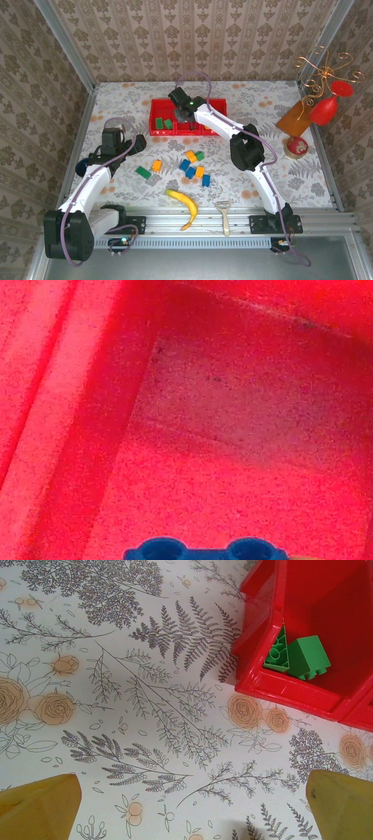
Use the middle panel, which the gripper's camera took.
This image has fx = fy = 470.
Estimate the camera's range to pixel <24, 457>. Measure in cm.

9.8 cm or so.

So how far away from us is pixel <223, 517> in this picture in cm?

It's roughly 17.2 cm from the lens.

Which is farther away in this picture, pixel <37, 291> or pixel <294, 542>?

Pixel <294, 542> is further away.

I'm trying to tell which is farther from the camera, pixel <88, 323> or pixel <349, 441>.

Pixel <349, 441> lies farther out.

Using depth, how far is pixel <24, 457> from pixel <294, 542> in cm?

About 11.1 cm, straight-line.

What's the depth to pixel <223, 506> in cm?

The camera is 17.2 cm from pixel <223, 506>.

